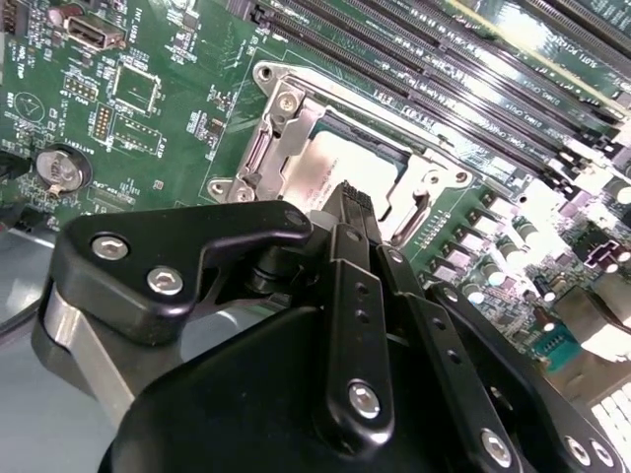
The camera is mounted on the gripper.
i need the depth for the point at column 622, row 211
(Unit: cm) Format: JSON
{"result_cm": 17.7}

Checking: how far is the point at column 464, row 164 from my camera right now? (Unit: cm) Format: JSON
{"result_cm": 16.7}

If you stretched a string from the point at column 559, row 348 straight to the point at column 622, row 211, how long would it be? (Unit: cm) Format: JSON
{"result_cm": 8.3}

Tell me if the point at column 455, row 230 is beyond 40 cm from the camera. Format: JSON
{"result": false}

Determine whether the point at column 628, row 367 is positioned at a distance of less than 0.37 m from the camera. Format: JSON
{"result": true}

